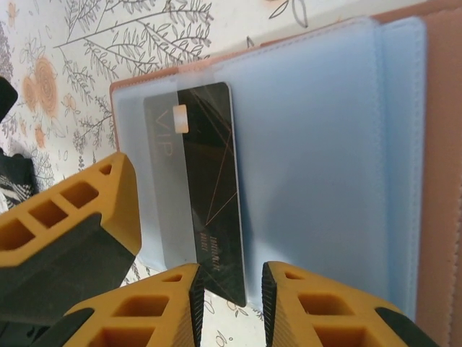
The gap from the gripper tips to the tan-brown card holder at (x=433, y=144) is around 69mm.
The gap from the gripper tips to the black VIP credit card at (x=209, y=210) is around 35mm.
